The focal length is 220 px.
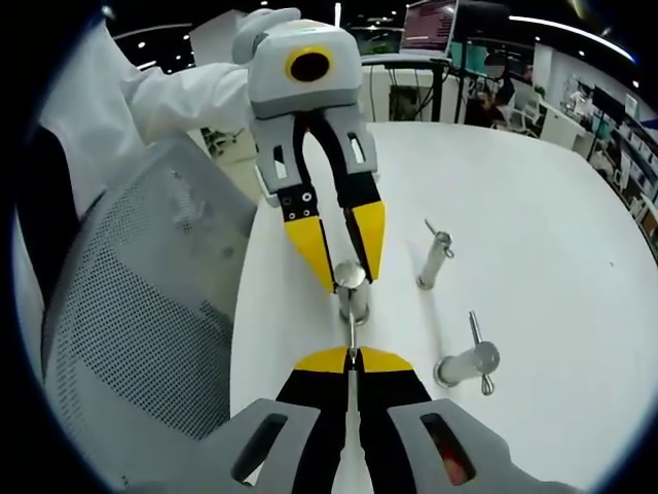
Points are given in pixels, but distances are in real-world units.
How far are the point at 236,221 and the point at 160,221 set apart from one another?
0.111 m

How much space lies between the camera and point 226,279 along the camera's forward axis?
0.811ft

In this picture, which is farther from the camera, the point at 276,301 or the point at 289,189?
the point at 276,301

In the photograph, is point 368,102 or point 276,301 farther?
point 368,102

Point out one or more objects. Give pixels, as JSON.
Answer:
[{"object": "thin cotter pin", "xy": [351, 332]}]

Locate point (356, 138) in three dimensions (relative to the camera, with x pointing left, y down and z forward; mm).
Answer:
(-9, -79, 137)

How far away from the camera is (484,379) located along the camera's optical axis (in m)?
0.086

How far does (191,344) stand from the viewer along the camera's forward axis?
0.563 feet

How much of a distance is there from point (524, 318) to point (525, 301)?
0.068ft

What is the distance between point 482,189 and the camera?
10.75 inches

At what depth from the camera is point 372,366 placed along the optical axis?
0.290 ft

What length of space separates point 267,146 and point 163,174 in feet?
0.530

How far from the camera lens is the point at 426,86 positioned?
1451 mm

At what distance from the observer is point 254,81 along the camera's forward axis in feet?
0.303

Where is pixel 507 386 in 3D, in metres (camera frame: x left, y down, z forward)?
(-0.142, 0.116, 0.119)

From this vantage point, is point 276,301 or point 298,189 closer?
point 298,189

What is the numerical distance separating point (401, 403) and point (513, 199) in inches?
13.66

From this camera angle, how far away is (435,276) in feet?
0.576
